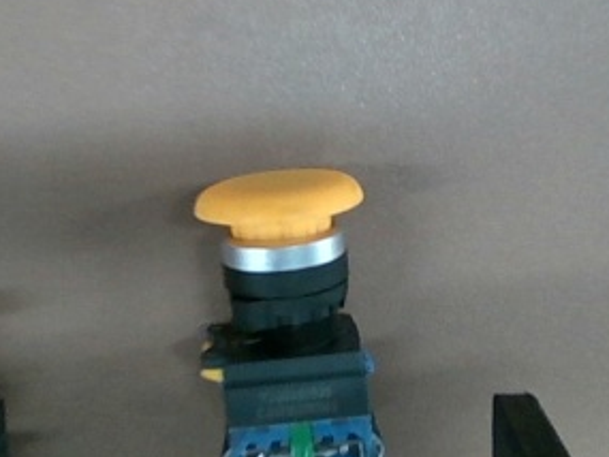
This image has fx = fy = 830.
the depth at the yellow button? Round it. Reply in plain English. The yellow button sits 19 cm from the camera.
Do you know how wide the yellow button is? Round it. Reply in plain English. The yellow button is approximately 2 cm in width.
Length of the yellow button? Round it. Reply in plain English. Lengthwise, the yellow button comes in at around 4 cm.
